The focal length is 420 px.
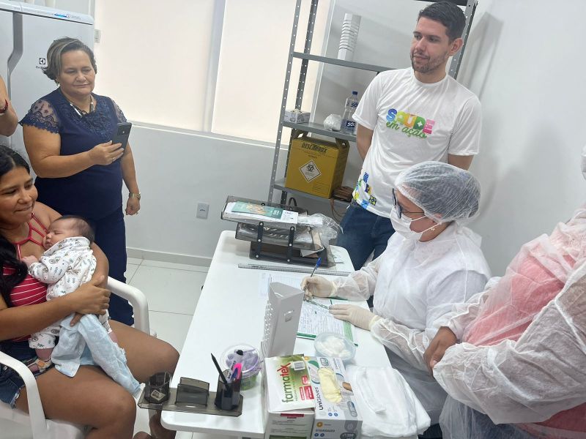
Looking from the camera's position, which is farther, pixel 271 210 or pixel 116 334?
pixel 271 210

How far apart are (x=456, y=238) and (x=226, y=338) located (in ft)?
2.57

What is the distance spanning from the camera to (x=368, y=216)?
2.11m

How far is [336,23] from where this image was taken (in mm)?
2711

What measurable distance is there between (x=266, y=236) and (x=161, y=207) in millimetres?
1568

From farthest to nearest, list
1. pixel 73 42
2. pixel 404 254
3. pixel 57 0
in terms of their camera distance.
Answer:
pixel 57 0
pixel 73 42
pixel 404 254

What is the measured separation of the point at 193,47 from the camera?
2.84 meters

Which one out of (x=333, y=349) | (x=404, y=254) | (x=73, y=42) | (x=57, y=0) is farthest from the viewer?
(x=57, y=0)

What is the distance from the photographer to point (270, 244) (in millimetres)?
1741

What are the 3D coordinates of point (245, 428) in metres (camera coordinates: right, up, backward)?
(-0.10, -0.46, -0.93)

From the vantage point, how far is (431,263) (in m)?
1.37

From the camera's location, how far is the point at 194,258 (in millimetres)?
3186

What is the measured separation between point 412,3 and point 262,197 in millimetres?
1581

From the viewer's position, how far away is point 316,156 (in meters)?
2.64

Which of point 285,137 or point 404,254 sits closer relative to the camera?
point 404,254

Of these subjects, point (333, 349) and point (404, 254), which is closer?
point (333, 349)

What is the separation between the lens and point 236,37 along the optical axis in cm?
282

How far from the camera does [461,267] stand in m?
1.29

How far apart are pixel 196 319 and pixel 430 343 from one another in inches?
26.9

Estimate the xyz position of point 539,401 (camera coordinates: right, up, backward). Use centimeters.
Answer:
(48, -36, -83)

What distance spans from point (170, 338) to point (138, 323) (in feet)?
2.62

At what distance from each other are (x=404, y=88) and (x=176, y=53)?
64.0 inches

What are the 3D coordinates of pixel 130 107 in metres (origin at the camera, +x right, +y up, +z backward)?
(-1.14, 0.79, -2.96)
